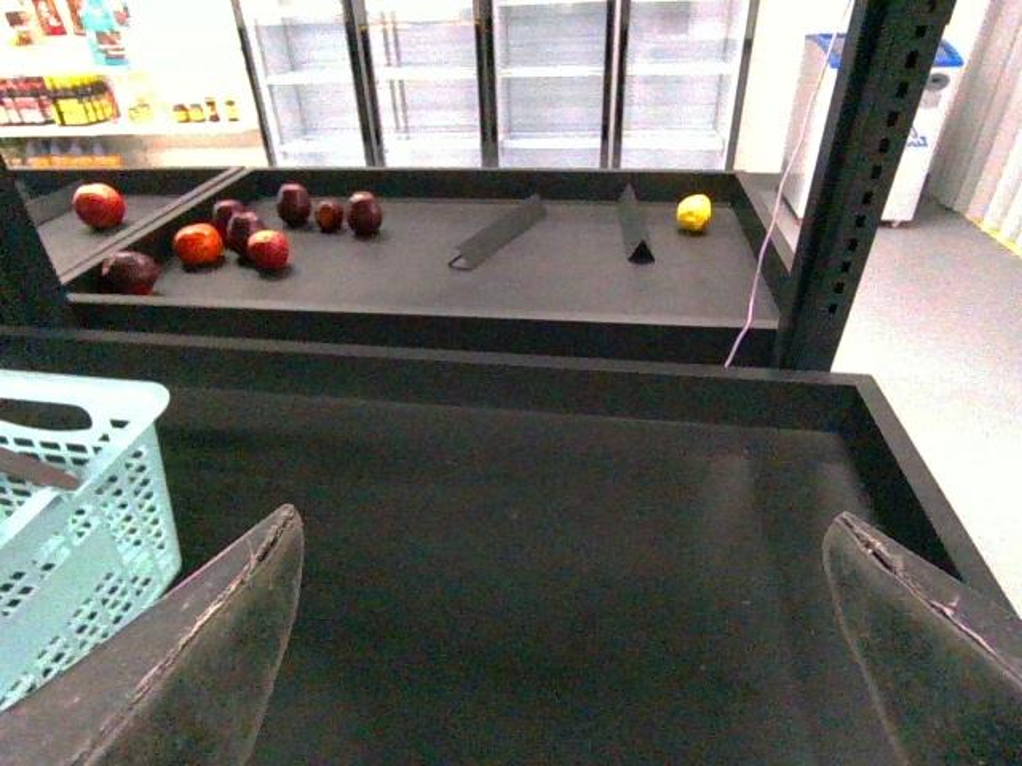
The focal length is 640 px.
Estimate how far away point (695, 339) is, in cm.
85.2
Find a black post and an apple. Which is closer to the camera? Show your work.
Black post: at (891, 43), depth ≈ 56.6 cm
Apple: at (98, 203), depth ≈ 140.2 cm
Compare the depths: 56.6 < 140.2
Closer: black post
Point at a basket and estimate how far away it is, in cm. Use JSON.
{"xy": [90, 554], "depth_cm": 46.5}
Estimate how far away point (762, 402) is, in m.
0.77
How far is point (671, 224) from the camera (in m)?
1.36
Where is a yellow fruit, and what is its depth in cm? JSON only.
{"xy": [693, 208], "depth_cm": 130.1}
